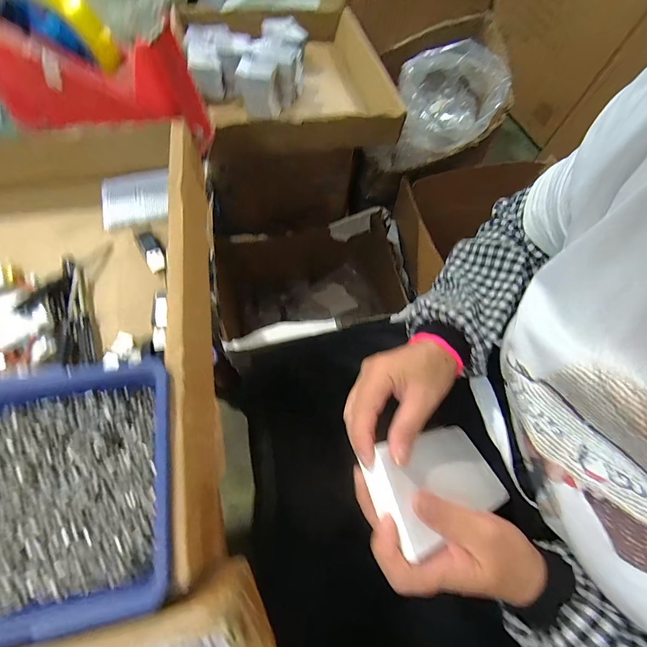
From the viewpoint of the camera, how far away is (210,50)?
60.9cm

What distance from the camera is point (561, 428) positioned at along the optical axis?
21.9 centimetres

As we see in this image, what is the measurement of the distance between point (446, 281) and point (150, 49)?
318 millimetres

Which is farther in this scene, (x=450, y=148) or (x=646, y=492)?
(x=450, y=148)

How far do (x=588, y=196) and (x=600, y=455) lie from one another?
160 millimetres

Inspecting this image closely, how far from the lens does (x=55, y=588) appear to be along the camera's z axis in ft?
0.542

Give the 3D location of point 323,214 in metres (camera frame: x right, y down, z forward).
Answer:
(-0.001, -0.278, 0.850)

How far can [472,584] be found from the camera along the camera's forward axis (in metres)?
0.216

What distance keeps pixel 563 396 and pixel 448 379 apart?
0.078 m

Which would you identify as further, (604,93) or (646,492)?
(604,93)

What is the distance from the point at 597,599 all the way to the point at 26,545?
344 mm

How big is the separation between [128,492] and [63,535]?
3.6 cm

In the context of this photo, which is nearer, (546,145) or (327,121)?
(327,121)

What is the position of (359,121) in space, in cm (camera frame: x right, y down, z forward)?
(5.9, -32.6, 53.8)

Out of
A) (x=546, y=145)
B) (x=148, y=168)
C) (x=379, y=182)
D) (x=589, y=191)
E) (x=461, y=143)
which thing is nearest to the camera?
(x=589, y=191)

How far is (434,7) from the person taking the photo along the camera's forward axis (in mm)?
771

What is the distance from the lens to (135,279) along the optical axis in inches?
11.18

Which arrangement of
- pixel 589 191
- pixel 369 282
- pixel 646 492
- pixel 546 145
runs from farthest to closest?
pixel 546 145 → pixel 369 282 → pixel 589 191 → pixel 646 492

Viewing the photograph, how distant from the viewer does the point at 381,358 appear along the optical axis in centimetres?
28.2

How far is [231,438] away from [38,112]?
2.653 feet

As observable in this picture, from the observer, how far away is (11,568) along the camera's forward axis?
6.68 inches

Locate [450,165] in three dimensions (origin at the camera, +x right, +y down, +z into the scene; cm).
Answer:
(26.9, -33.7, 70.6)

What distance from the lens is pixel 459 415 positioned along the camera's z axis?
1.120 feet
